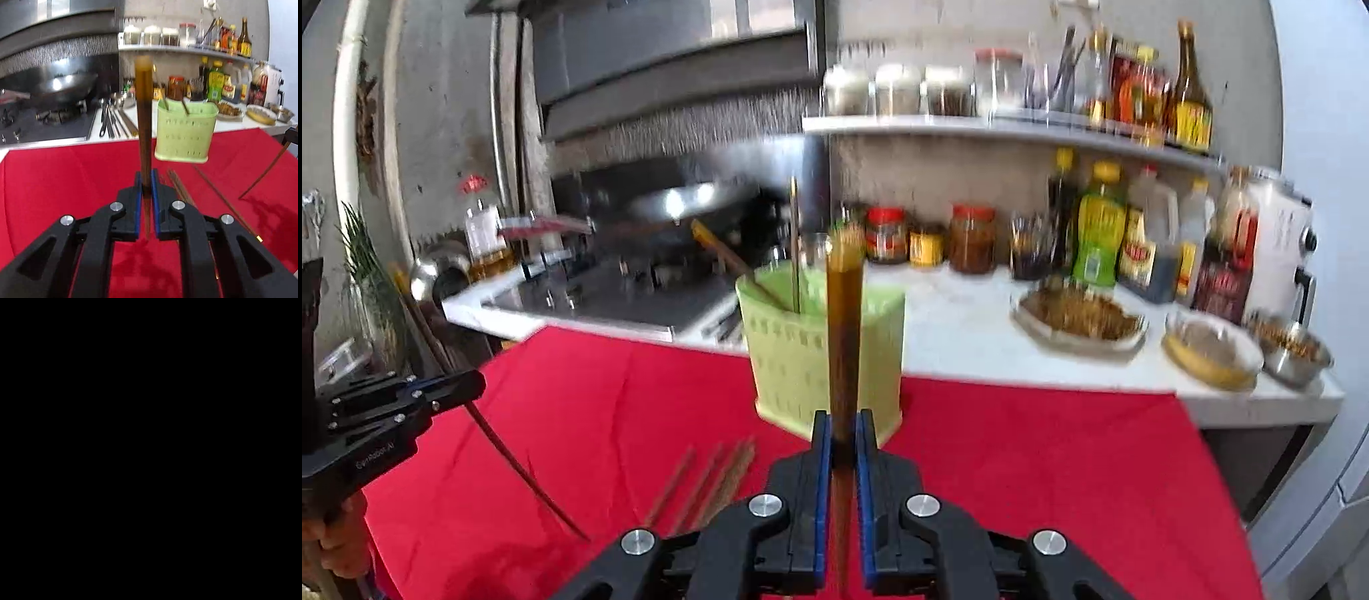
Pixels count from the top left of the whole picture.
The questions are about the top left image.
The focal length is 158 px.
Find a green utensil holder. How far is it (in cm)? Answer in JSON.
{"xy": [185, 134], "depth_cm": 35.2}
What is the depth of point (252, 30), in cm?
69.8
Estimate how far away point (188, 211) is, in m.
0.07
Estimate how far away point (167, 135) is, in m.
0.36
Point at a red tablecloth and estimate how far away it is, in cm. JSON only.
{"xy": [68, 183], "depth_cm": 31.5}
